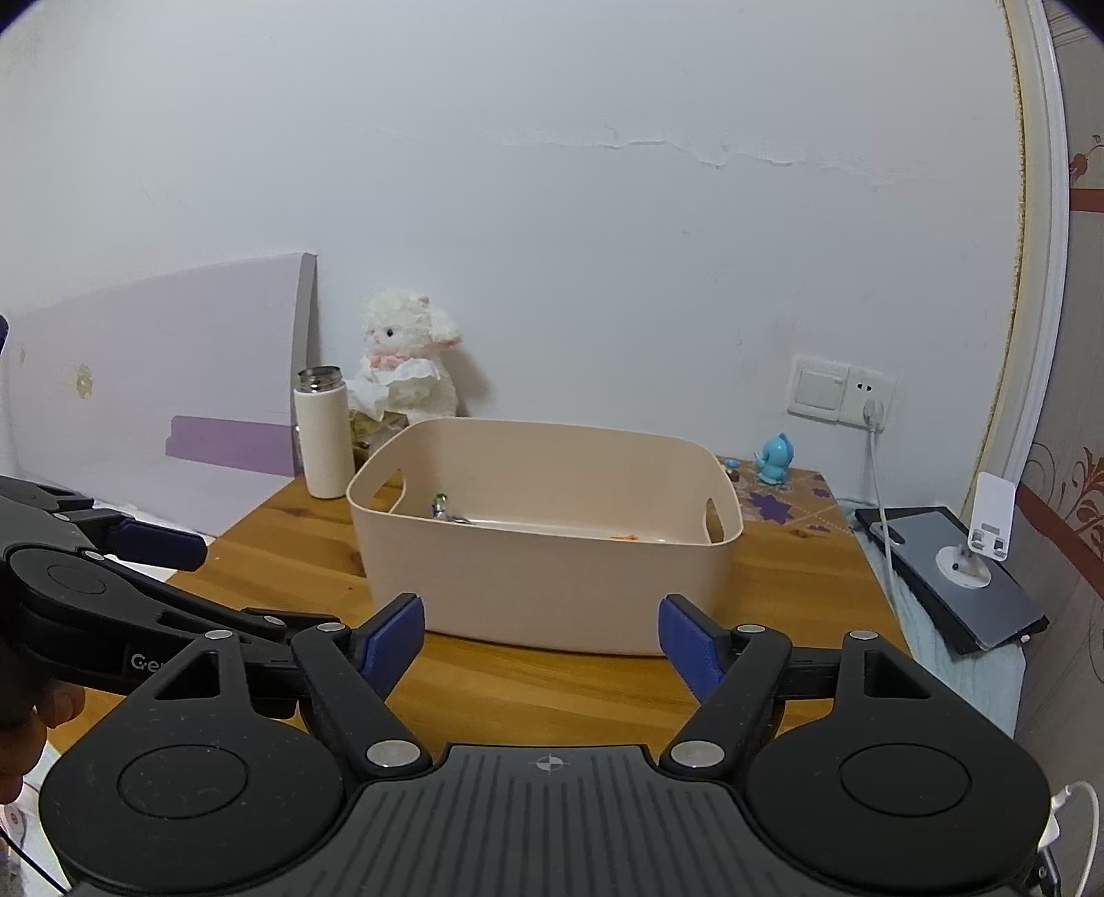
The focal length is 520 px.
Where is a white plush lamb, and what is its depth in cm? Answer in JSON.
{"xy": [411, 359], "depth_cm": 69.9}
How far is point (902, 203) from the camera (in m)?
0.546
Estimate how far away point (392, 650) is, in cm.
11.1
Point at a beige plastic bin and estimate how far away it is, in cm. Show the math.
Pixel: (553, 587)
Opposite edges: (351, 516), (732, 554)
Size in the image = √((732 − 351)² + (554 − 516)²) = 383 px
Physical size ≈ 27.1 cm
Distance = focal length × physical size ÷ size in the image = 520 × 27.1 ÷ 383 = 36.8 cm
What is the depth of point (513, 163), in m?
0.646
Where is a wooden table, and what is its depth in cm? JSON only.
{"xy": [553, 697], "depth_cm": 35.5}
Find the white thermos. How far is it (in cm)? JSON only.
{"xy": [321, 433], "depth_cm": 55.7}
